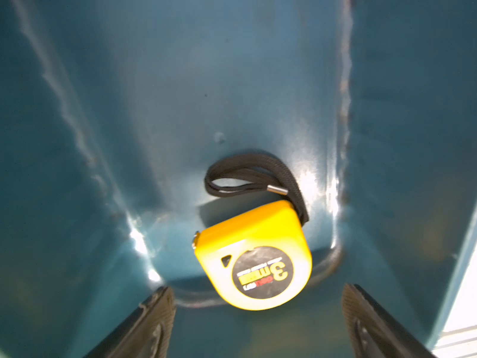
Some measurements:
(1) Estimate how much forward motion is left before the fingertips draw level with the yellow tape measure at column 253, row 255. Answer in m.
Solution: Roughly 0.015 m
